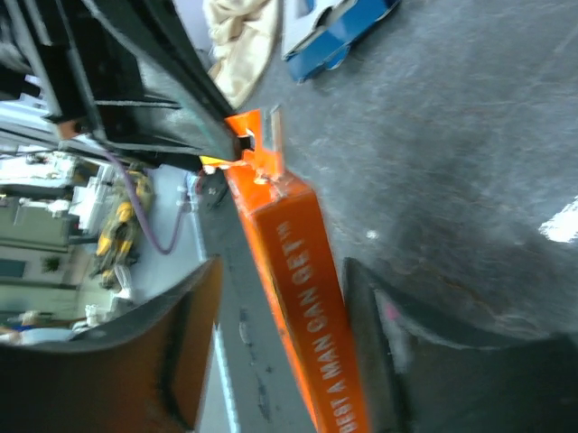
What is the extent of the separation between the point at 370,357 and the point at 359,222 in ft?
0.533

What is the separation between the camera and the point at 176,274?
535 mm

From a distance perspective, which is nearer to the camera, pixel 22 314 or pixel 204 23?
pixel 204 23

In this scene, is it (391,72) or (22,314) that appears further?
(22,314)

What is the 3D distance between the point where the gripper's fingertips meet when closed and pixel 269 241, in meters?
0.036

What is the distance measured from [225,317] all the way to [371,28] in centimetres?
31.7

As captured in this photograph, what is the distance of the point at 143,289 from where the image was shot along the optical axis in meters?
0.663

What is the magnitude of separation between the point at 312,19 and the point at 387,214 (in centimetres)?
19.1

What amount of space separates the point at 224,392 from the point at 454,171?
302mm

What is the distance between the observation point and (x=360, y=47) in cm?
30.0

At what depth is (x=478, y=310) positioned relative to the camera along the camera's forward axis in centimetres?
18.1

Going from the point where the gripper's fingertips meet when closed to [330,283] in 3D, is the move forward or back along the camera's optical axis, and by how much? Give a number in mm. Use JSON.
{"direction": "back", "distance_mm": 24}

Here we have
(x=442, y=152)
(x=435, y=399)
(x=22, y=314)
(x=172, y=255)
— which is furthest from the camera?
(x=22, y=314)

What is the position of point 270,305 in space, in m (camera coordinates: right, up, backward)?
(-0.016, -0.082, -0.328)

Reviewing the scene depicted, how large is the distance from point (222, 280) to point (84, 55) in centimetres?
28.8

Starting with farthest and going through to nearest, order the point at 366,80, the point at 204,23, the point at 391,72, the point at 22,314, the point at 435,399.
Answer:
the point at 22,314
the point at 204,23
the point at 366,80
the point at 391,72
the point at 435,399

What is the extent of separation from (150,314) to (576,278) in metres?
0.172

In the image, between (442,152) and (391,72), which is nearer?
(442,152)

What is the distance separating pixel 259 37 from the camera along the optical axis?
0.455m

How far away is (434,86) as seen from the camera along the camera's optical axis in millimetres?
231

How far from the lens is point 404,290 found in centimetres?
21.9

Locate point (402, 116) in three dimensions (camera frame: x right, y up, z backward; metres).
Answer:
(0.081, 0.071, -0.248)

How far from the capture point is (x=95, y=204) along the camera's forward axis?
4.301 ft

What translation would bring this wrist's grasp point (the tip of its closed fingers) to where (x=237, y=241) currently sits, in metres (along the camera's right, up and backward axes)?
(-0.055, -0.006, -0.253)

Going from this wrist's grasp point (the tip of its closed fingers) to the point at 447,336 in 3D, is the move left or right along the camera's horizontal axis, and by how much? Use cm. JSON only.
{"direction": "right", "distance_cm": 3.4}

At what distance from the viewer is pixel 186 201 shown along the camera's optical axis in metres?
0.567

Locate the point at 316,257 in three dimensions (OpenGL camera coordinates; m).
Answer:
(0.010, -0.014, -0.122)
